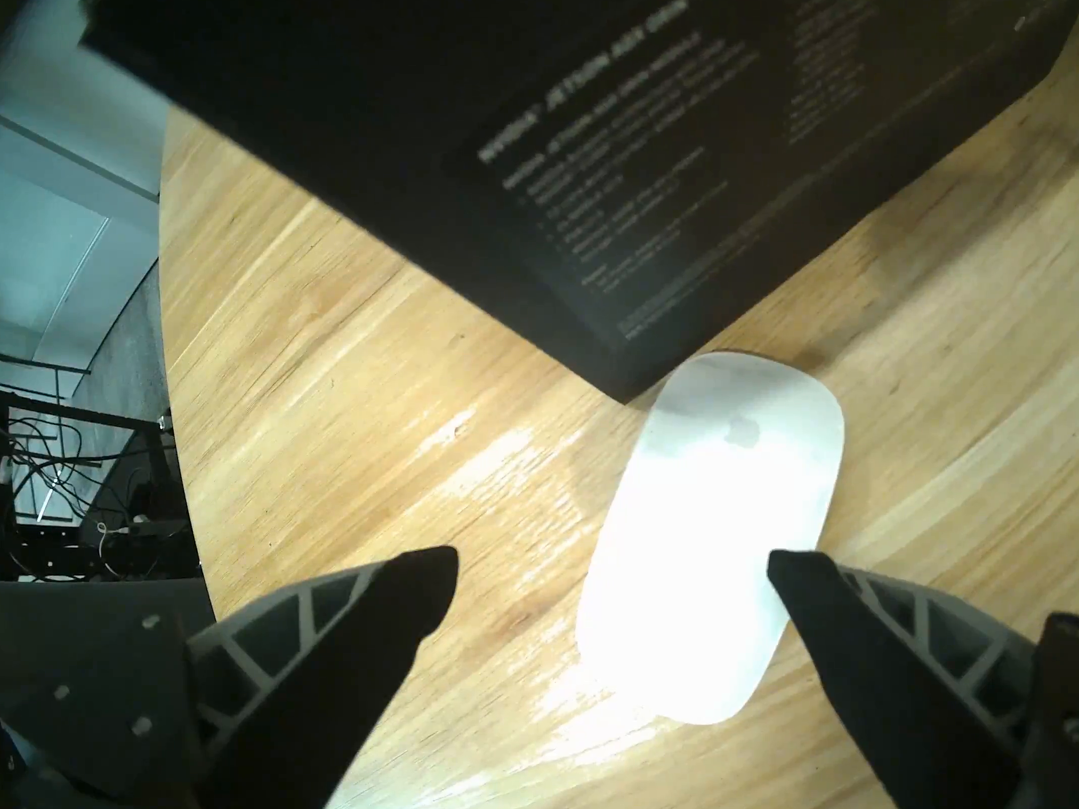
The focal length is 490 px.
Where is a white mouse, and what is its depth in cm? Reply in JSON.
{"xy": [735, 464], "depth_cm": 13.7}
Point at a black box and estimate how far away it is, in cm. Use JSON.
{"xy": [609, 135], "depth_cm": 6.2}
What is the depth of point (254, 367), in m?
0.224
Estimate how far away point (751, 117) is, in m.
0.075
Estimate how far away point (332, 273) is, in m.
0.217
